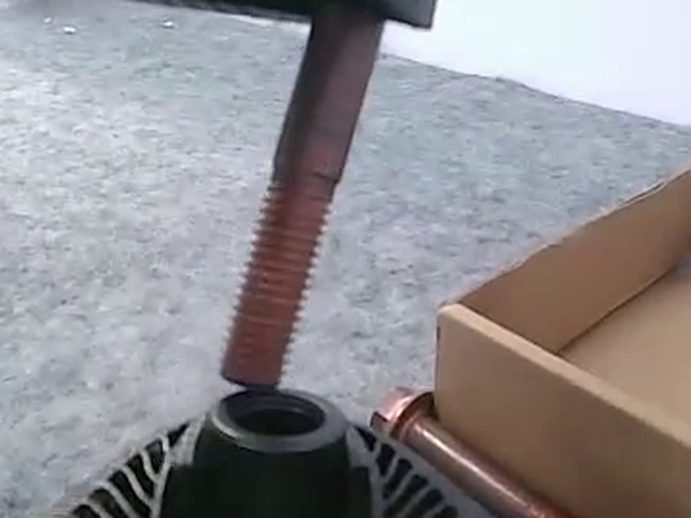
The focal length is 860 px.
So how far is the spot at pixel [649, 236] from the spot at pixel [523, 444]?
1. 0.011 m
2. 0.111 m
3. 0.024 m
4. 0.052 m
2
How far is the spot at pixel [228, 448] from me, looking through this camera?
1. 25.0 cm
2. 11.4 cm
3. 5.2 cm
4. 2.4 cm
2
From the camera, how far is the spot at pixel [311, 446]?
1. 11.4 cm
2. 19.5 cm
1
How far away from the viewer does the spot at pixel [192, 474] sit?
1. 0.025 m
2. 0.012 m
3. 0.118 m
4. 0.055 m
3
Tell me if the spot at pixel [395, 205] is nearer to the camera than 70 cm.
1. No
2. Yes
2
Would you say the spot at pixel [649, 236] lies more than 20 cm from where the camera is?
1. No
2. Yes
2
